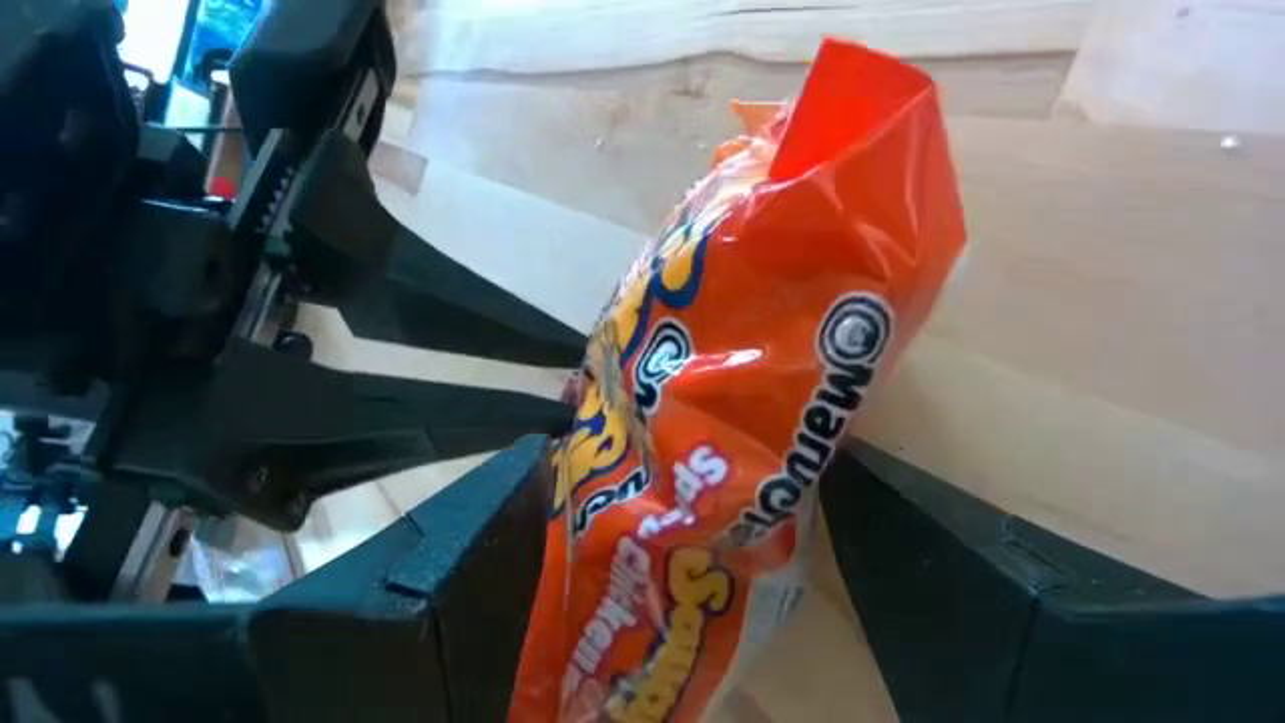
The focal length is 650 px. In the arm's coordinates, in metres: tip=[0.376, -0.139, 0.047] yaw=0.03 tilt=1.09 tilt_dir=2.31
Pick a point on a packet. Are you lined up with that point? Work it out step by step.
Packet: at (763, 344)
Going straight down, the gripper lands at: (703, 473)
Offset right in the picture ≈ 0.024 m
Offset up in the picture ≈ 0.011 m
Picture right, in the arm's axes = (cos(yaw), sin(yaw)) = (cos(0.03), sin(0.03)) = (1.000, 0.030)
Picture up, in the arm's axes = (-sin(yaw), cos(yaw)) = (-0.030, 1.000)
Move = offset right × picture right + offset up × picture up = 0.024 × (1.000, 0.030) + 0.011 × (-0.030, 1.000) = (0.024, 0.012) m
Goal = tip + move = (0.376, -0.139) + (0.024, 0.012) = (0.400, -0.127) m
Distance to move = √(0.024² + 0.012²) = 0.027 m
Lined up (within 0.02 m)? 0.027 ≥ 0.02, so no
